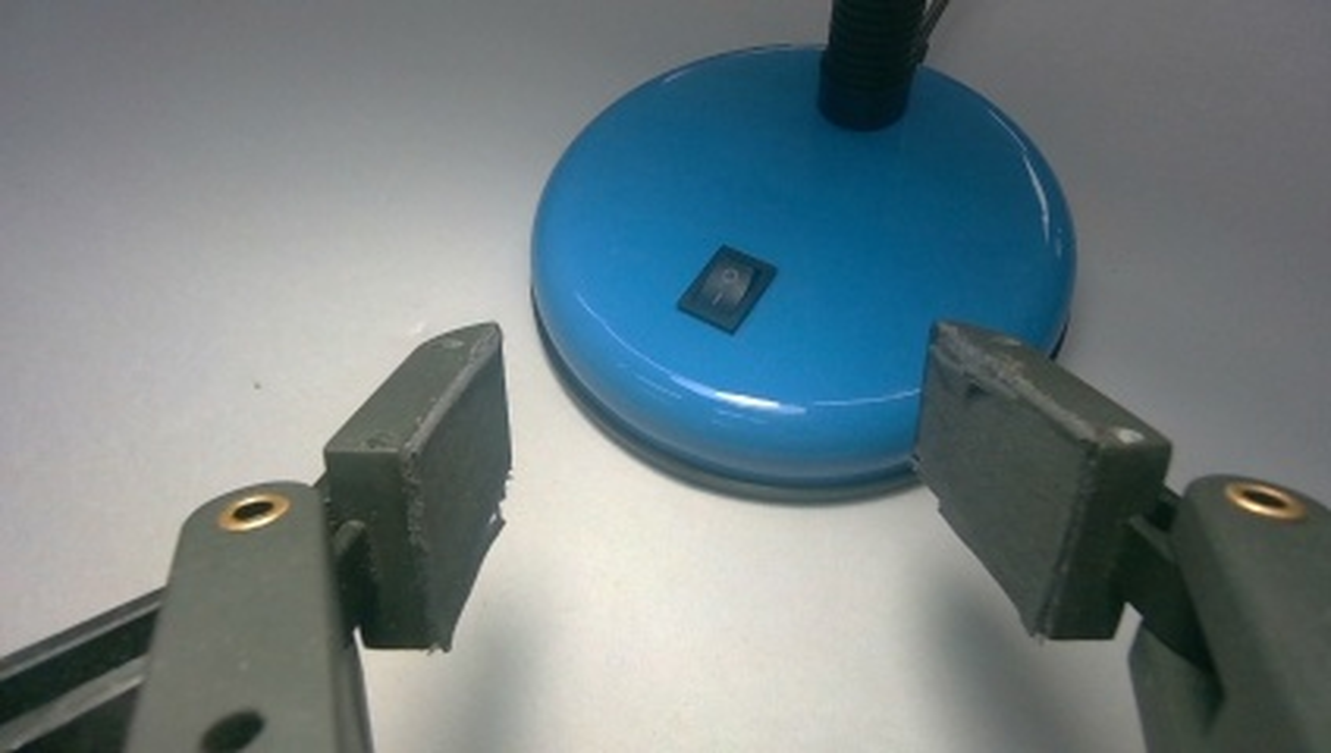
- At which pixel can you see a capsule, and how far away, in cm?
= capsule not found
- Locate a black rocker switch and estimate the distance from the camera (cm).
= (723, 283), 16.1 cm
